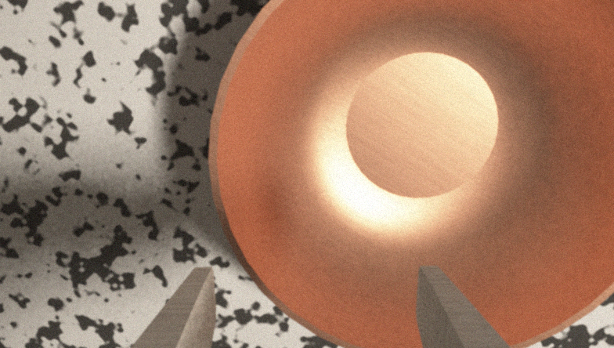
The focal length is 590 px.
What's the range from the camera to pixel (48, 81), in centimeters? It's 25.9 cm away.
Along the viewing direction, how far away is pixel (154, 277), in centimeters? 29.1 cm.
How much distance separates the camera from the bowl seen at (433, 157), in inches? 10.1 in or so.
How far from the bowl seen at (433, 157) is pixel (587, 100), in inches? ~2.5 in
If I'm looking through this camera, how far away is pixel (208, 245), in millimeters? Around 283 mm.
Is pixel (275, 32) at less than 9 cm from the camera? No
